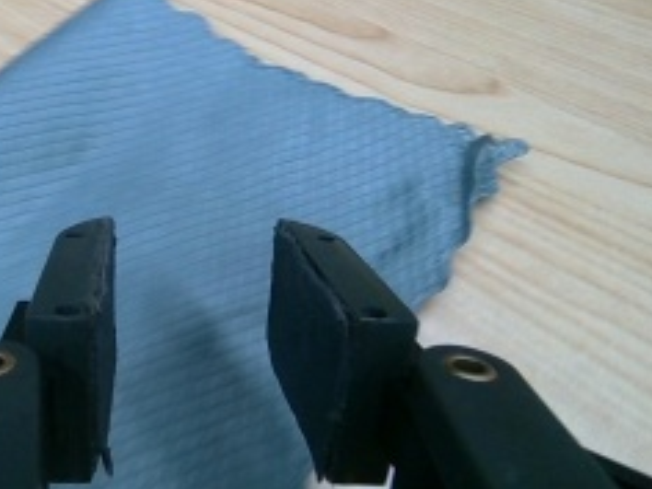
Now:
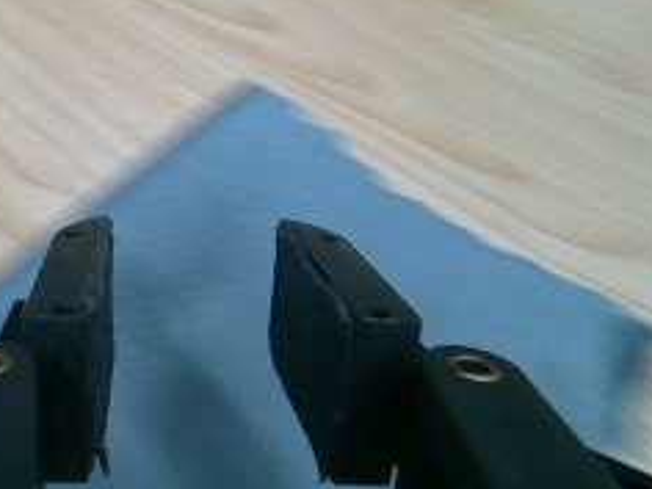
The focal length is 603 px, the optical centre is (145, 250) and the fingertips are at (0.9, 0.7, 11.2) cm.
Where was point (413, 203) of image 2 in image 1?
[283, 70]
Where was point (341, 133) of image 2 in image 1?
[214, 15]
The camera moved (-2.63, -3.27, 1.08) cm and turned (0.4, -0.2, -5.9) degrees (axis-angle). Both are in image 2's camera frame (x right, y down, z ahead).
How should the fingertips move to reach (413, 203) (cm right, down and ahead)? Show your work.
Match in image 1: (283, 70)
Lens distortion: small
With the camera's turn undone = (283, 70) rotated by (-0.4, 0.2, 5.9) degrees = (302, 90)
Disparity in y = 90 - 203 = -113 px
Pixels from centre = 90 - 250 = -160 px
Depth = (focal length · move down - pixels from centre · move ahead) / disparity = (603 · (-3.27) - (-160) · 1.08) / (-113) = (-1971.81 - (-172.8)) / (-113) = -1799.01 / (-113) = 15.9 cm
Right of the camera = (x - centre x) · depth / focal length = (413 - 145) · 15.9 / 603 = 7.1 cm
Down from the camera = (y - centre y) · depth / focal length = (203 - 250) · 15.9 / 603 = -1.2 cm
From the fingertips = (right, down, depth) - fingertips = (7.1, -1.2, 15.9) - (0.9, 0.7, 11.2) = (6.2, -1.9, 4.7) cm
Would closing now pinch that exact spot? no
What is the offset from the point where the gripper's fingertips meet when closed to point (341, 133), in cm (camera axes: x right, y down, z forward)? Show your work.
Match in image 1: (214, 15)
Lens distortion: small
With the camera's turn undone = (214, 15) rotated by (-0.4, 0.2, 5.9) degrees = (239, 28)
Disparity in y = 28 - 133 = -105 px
Pixels from centre = 28 - 250 = -222 px
Depth = (focal length · move down - pixels from centre · move ahead) / disparity = (603 · (-3.27) - (-222) · 1.08) / (-105) = (-1971.81 - (-239.76)) / (-105) = -1732.05 / (-105) = 16.5 cm
Right of the camera = (x - centre x) · depth / focal length = (341 - 145) · 16.5 / 603 = 5.4 cm
Down from the camera = (y - centre y) · depth / focal length = (133 - 250) · 16.5 / 603 = -3.2 cm
From the fingertips = (right, down, depth) - fingertips = (5.4, -3.2, 16.5) - (0.9, 0.7, 11.2) = (4.5, -3.9, 5.3) cm
Would closing now pinch that exact spot? no
